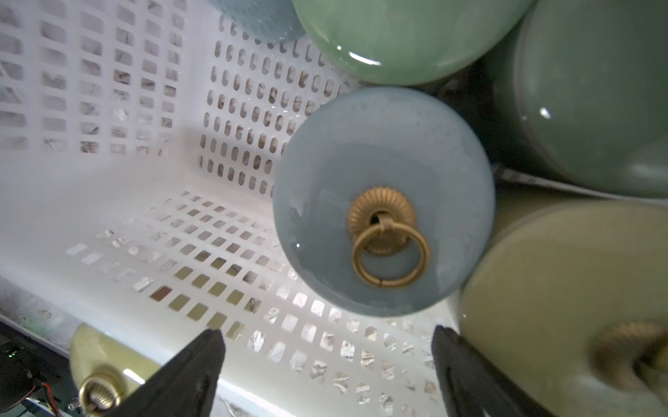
Does the white perforated basket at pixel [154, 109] lie left or right of the jaws? left
How much should the hand move up or down, in its own frame, to line up with the white perforated basket in cm? Digits only. Count down as positive. -7.3
How far forward must the end effector still travel before its fingertips come level with the white perforated basket in cm? Digits only. 10.4
